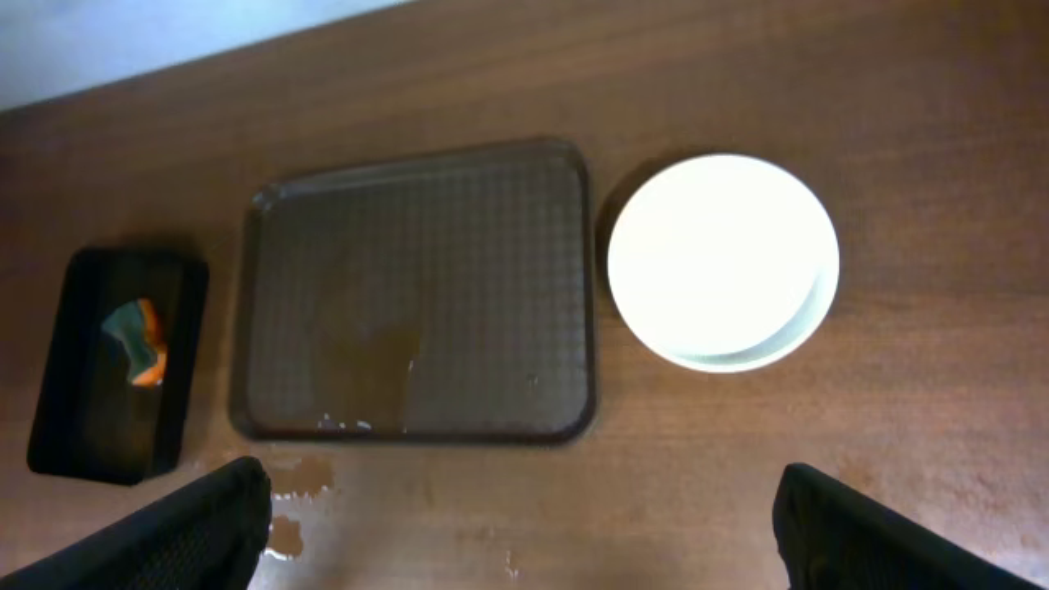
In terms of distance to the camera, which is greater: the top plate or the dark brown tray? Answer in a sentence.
Of the two, the top plate and the dark brown tray, the farther is the dark brown tray.
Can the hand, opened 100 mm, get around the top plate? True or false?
False
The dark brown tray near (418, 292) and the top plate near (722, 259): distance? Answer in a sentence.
Taking depth into account, the dark brown tray and the top plate are 301 mm apart.
